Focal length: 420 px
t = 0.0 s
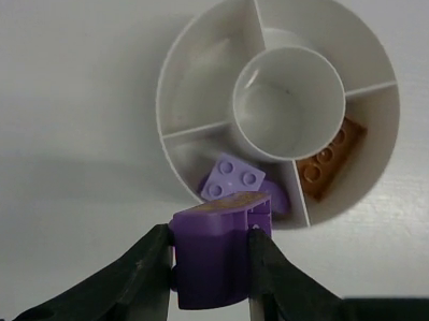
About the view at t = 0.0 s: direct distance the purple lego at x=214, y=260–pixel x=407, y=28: 302 mm
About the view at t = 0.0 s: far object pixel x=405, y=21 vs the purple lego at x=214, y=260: pixel x=405, y=21
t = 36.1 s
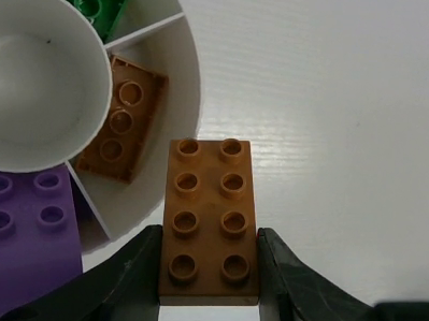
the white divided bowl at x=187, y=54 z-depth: 194 mm
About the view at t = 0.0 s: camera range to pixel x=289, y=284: 89 mm
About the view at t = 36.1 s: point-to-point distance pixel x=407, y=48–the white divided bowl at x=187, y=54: 235 mm
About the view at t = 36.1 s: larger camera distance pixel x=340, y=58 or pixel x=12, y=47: pixel x=340, y=58
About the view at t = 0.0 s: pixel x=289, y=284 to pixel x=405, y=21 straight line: 324 mm
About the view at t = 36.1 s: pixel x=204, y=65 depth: 286 mm
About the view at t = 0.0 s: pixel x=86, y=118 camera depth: 338 mm
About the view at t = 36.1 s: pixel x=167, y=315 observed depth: 294 mm
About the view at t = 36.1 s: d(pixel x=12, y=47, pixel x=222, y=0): 137 mm
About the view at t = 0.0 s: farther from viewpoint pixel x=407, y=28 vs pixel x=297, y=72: pixel x=407, y=28
